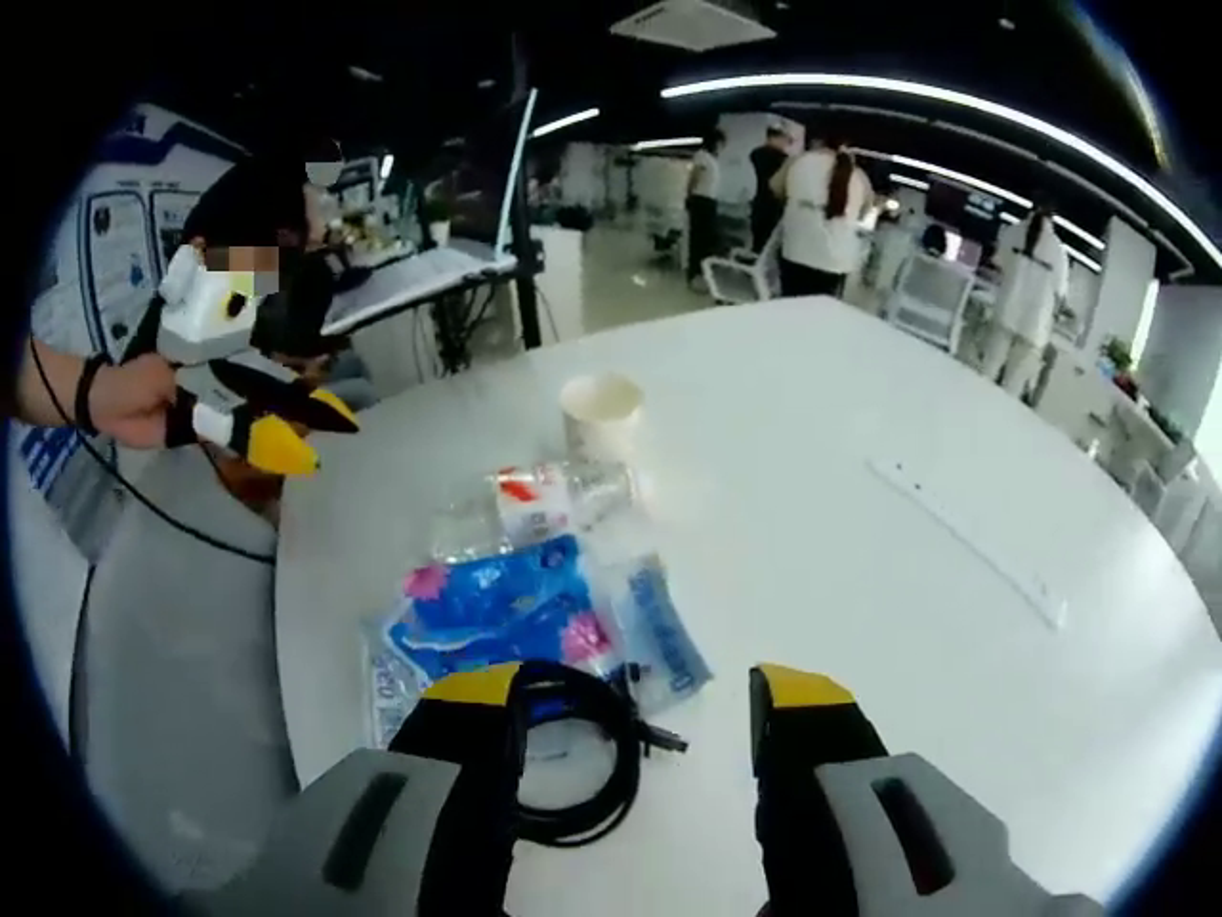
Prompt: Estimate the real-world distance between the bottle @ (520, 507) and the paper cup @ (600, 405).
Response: About 5 inches.

